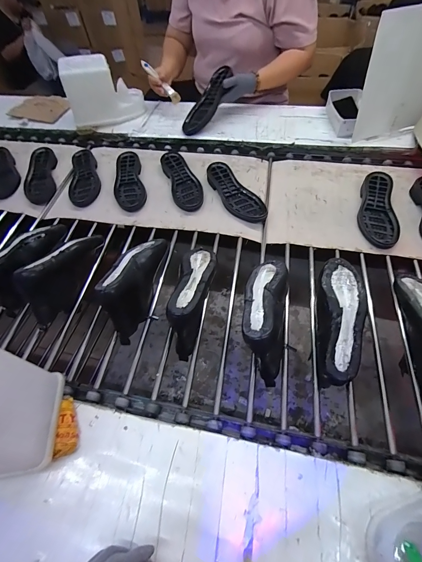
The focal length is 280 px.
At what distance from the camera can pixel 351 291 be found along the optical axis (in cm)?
52.3

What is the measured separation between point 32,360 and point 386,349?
2.722ft

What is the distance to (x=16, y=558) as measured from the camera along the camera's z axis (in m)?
0.373

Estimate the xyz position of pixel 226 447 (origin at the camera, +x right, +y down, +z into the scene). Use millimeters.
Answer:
(24, 259, 430)

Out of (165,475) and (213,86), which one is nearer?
(165,475)

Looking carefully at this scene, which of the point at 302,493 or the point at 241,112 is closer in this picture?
the point at 302,493

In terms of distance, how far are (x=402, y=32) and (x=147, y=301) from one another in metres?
0.898

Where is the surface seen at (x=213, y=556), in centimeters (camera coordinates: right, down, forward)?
(0.3, 36.4, 36.5)

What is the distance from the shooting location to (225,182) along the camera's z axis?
2.615ft

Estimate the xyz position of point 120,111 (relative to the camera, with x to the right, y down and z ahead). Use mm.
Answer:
(-325, -608, 993)

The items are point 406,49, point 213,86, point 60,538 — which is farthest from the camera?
point 213,86

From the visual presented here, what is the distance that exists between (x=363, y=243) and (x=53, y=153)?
1017 millimetres

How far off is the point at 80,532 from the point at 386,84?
46.33 inches

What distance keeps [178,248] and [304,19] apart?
0.853 metres

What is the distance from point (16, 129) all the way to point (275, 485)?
1.366 meters

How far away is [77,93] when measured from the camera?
90.6 cm

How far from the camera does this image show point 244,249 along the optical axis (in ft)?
2.758

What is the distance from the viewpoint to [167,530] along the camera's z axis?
15.10 inches

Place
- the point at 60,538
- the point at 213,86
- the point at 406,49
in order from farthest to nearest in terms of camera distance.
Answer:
the point at 213,86 > the point at 406,49 > the point at 60,538

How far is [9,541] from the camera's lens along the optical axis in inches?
15.03

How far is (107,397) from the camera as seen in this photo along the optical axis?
533 millimetres

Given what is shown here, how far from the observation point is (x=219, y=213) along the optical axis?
0.760 meters
